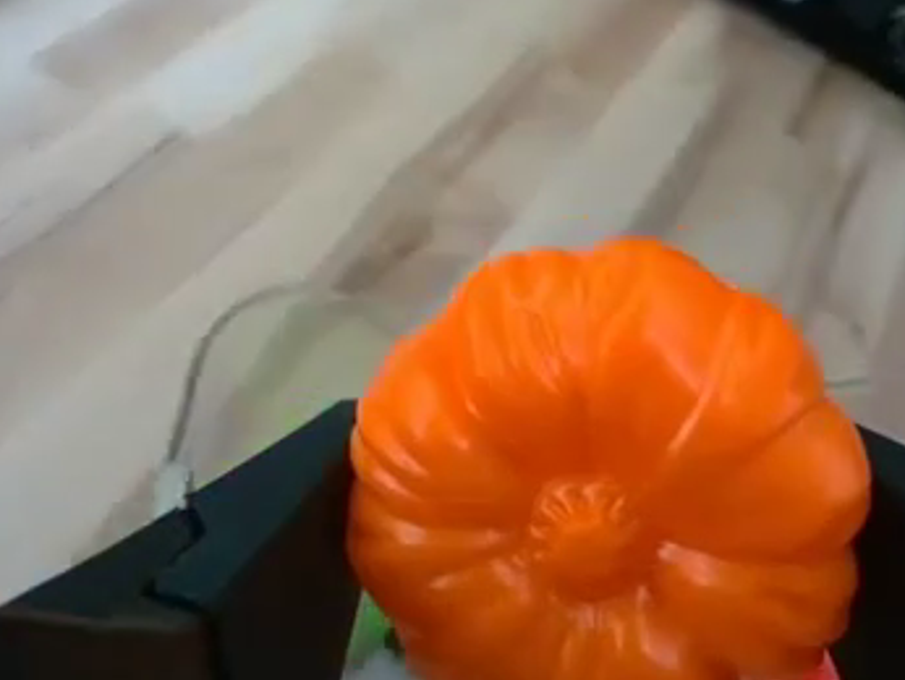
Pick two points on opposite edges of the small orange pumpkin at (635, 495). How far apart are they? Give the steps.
Actual size ≈ 4.8 cm
Opposite edges: (354, 495), (867, 495)
Apparent size = 867 - 354 = 513 px
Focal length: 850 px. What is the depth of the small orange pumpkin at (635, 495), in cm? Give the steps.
Depth = focal length · actual size / apparent size = 850 · 4.8 / 513 = 8.0 cm
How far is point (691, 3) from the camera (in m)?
0.534
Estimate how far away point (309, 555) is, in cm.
8.0
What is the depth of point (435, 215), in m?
0.384
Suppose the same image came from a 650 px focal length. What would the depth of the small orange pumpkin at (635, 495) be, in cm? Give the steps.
Depth = focal length · actual size / apparent size = 650 · 4.8 / 513 = 6.1 cm
